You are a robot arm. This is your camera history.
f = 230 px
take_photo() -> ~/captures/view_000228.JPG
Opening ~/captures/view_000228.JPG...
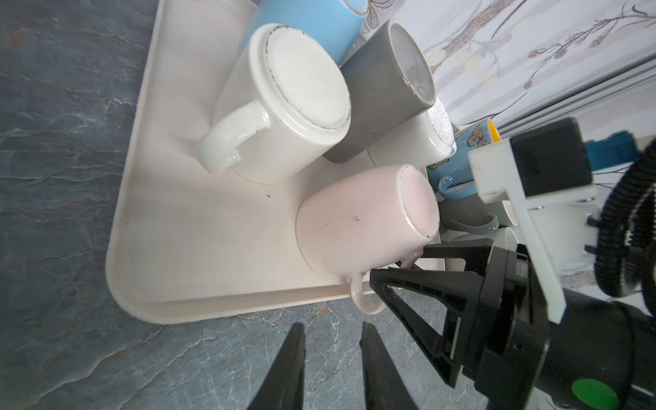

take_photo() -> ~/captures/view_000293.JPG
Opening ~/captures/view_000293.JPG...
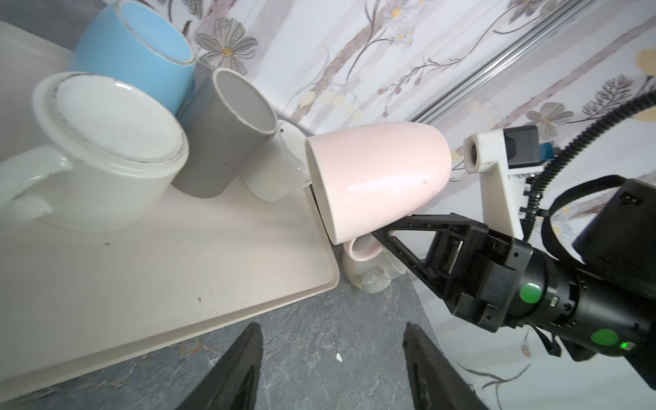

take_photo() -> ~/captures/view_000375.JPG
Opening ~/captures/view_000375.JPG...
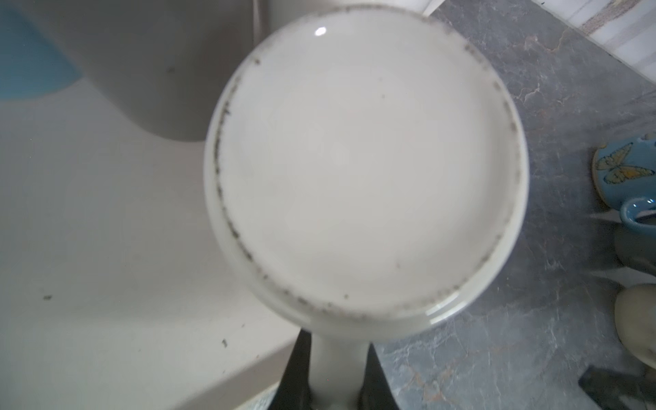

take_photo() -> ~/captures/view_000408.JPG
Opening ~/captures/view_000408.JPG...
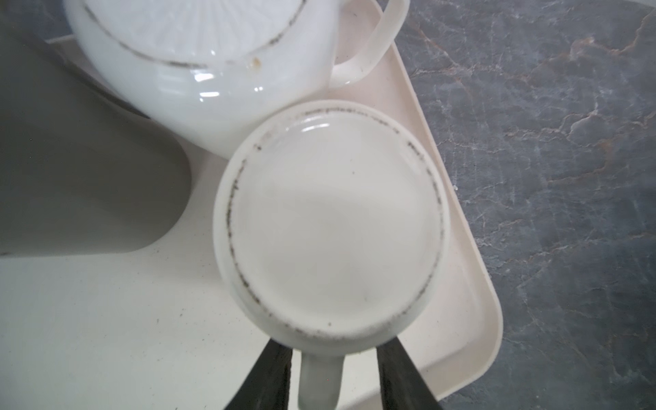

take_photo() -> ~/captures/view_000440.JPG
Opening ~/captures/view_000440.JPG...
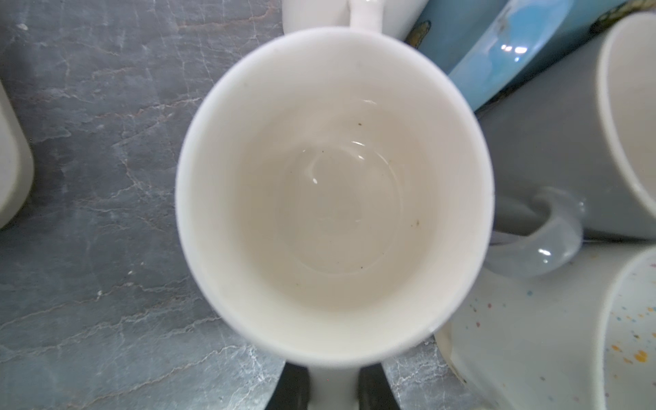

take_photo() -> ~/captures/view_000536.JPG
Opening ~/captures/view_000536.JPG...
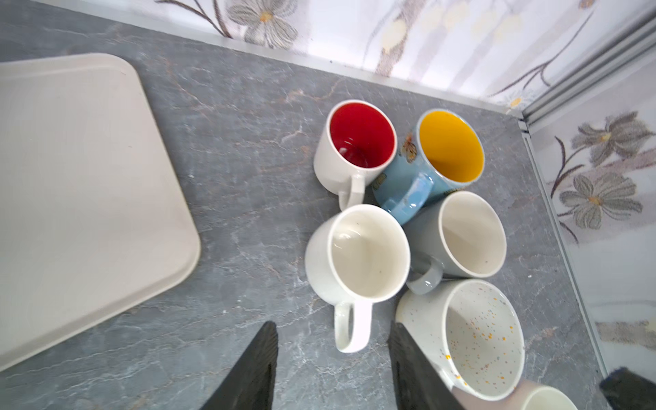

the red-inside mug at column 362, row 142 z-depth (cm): 29.9
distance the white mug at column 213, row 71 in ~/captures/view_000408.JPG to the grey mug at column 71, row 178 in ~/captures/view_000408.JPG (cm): 6.5
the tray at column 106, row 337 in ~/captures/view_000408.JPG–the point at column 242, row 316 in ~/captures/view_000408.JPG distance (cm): 7.6
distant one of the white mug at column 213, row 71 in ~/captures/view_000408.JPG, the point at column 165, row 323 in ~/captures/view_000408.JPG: point at column 165, row 323 in ~/captures/view_000408.JPG
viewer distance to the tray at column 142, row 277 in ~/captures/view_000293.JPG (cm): 19.0
